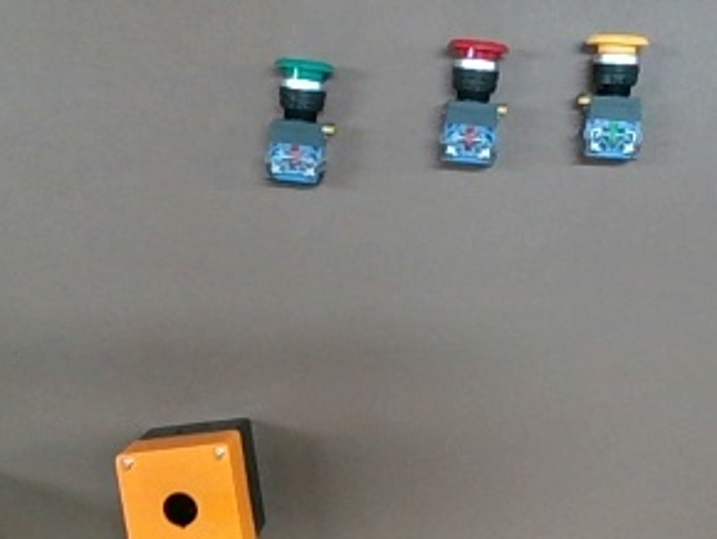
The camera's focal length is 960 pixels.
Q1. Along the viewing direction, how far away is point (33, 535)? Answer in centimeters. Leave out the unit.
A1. 69

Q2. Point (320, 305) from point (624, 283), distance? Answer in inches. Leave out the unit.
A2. 8

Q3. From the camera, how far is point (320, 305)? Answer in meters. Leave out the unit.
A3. 0.65

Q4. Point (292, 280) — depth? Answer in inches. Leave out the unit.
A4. 25

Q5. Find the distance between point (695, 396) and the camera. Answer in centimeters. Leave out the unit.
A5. 62

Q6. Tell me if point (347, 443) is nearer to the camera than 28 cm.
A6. no

